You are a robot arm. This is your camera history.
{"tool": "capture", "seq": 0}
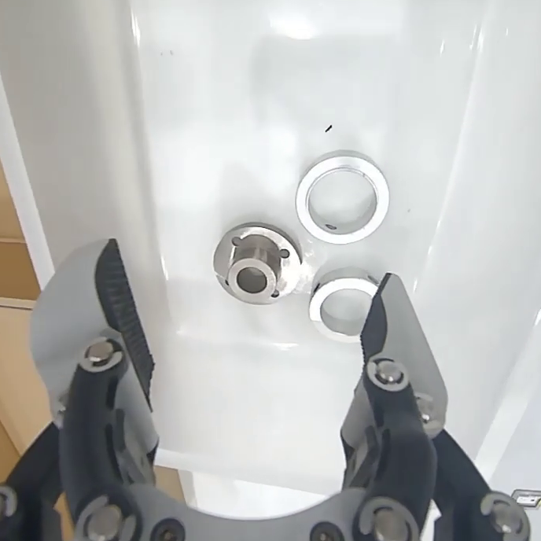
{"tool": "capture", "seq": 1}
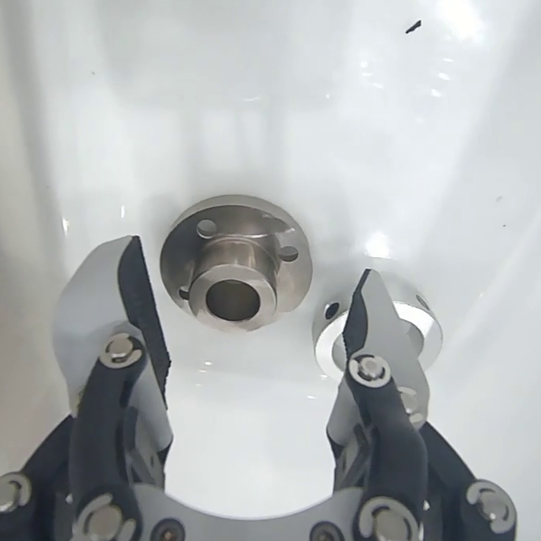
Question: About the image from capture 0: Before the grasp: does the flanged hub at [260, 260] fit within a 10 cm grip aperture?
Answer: yes

